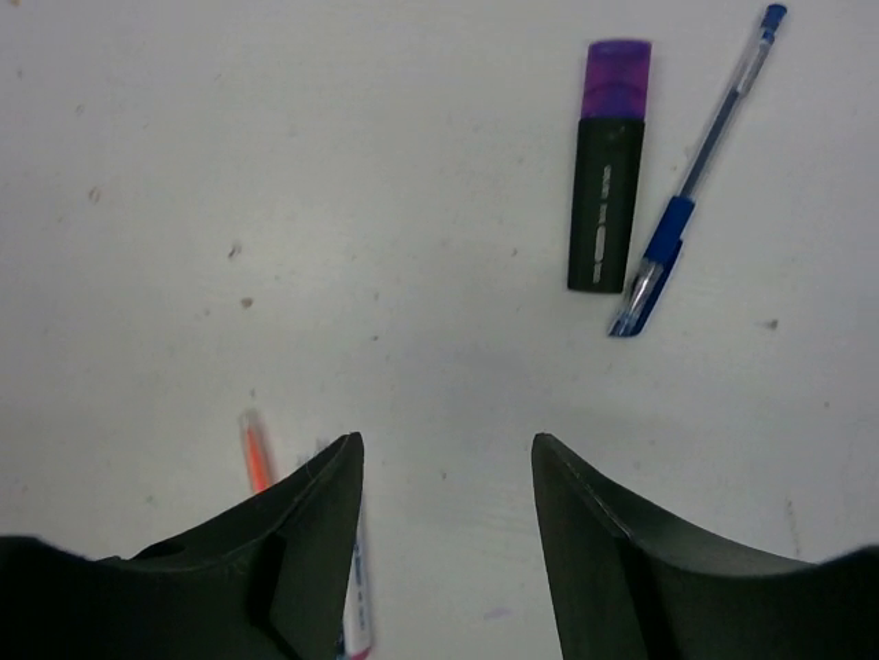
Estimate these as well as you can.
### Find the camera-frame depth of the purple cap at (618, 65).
22.2 cm

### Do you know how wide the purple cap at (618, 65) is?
2.5 cm

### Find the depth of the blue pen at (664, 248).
23.1 cm

